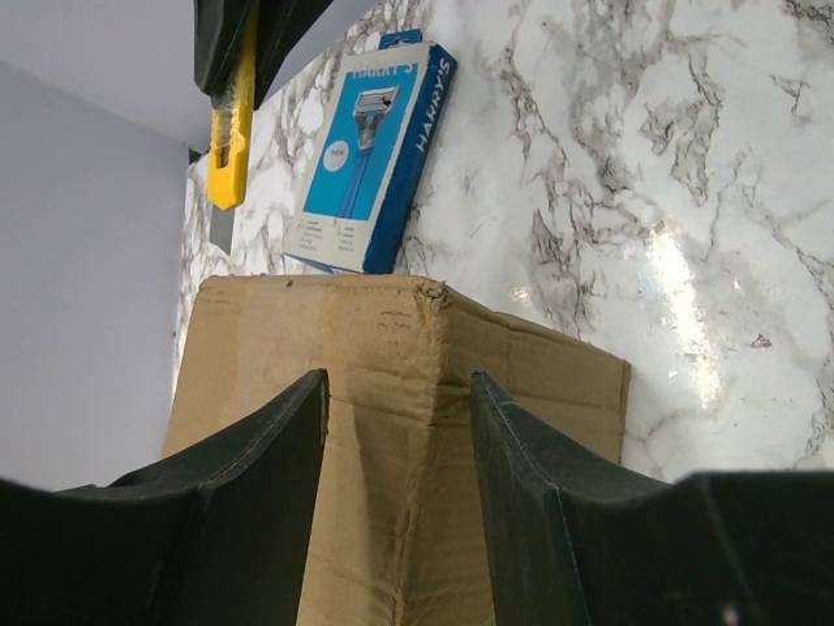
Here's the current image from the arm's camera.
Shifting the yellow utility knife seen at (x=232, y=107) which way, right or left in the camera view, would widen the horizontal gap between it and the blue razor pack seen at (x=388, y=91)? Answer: Left.
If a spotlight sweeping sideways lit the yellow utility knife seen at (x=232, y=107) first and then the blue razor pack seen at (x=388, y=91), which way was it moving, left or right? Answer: Right.
